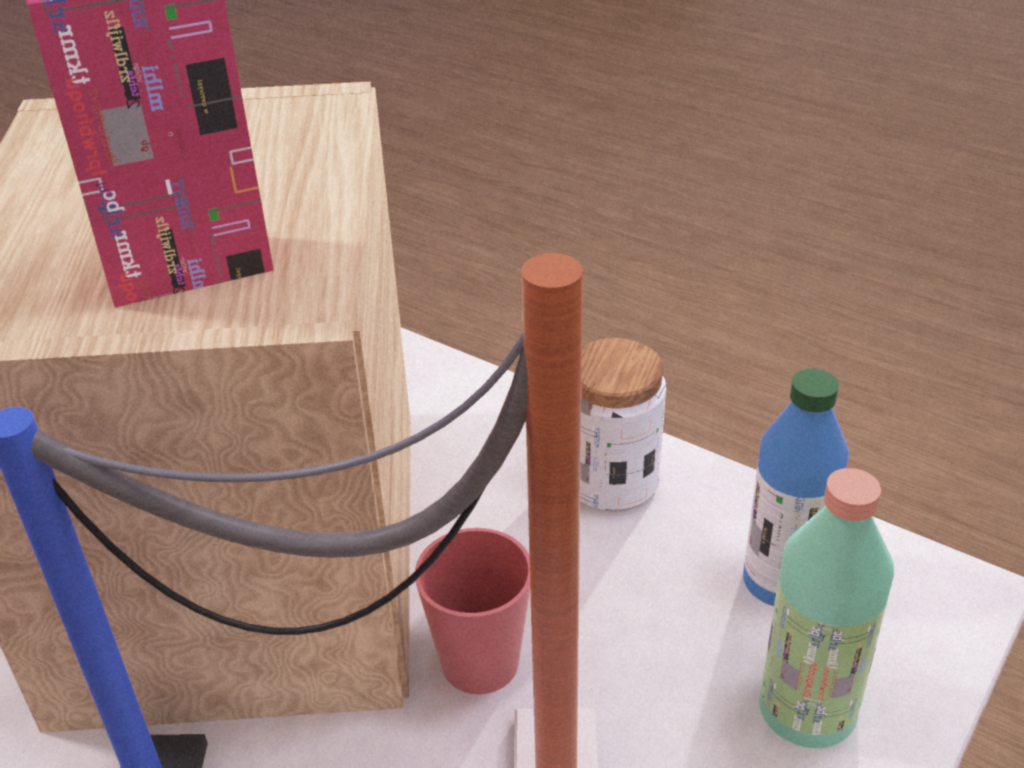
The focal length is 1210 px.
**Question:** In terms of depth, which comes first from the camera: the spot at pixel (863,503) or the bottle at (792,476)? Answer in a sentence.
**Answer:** In the depth comparison of the spot at pixel (863,503) and the bottle at (792,476), the closer one is the spot at pixel (863,503).

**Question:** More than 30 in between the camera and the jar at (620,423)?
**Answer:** Yes.

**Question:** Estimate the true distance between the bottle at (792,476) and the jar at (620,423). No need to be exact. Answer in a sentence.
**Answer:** Measured point to point, the bottle at (792,476) and the jar at (620,423) are 6 in apart.

